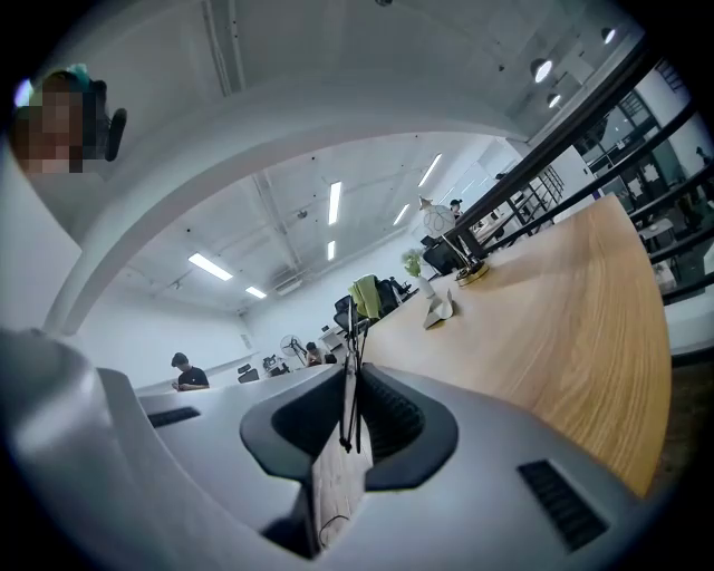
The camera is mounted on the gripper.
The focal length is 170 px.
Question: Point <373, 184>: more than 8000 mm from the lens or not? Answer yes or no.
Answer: No

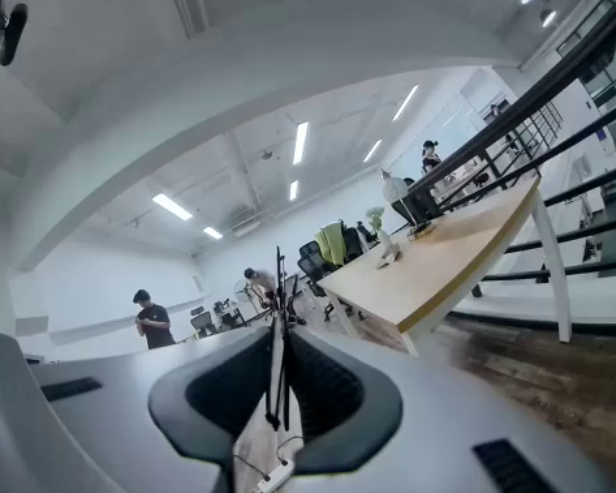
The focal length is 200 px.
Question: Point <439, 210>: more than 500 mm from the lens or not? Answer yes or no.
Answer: Yes

